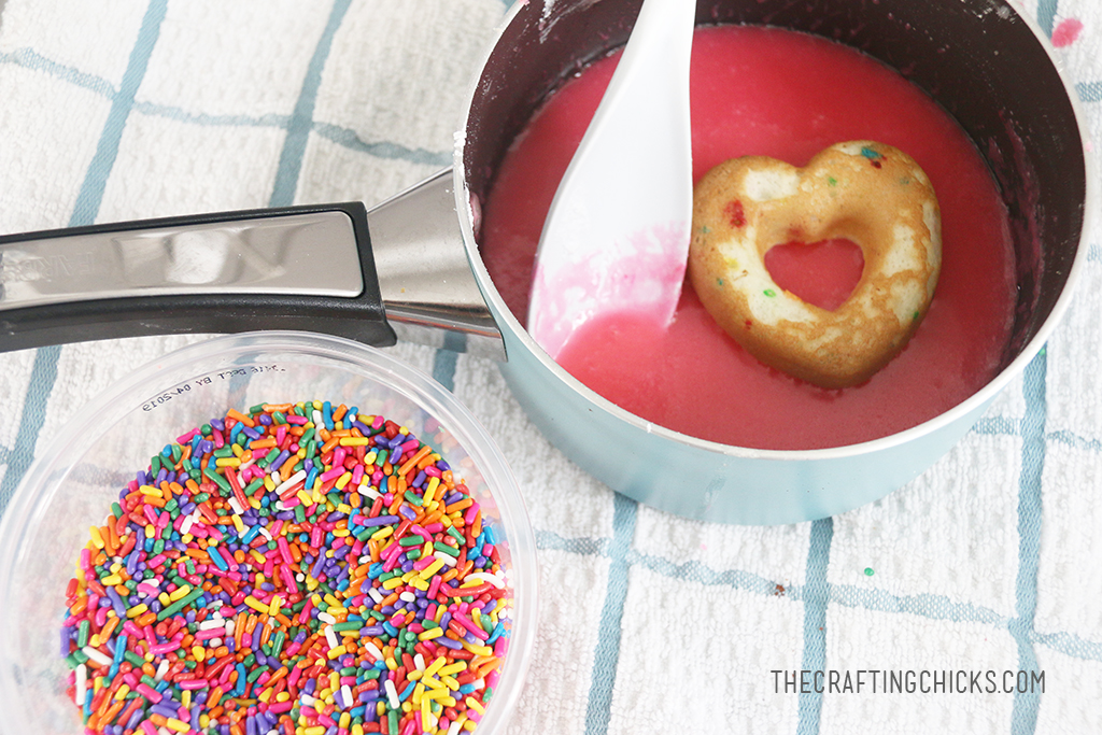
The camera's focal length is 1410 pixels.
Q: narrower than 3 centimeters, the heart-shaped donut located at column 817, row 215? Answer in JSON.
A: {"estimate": false}
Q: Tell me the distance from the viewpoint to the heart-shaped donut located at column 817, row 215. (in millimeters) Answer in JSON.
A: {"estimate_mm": 368}
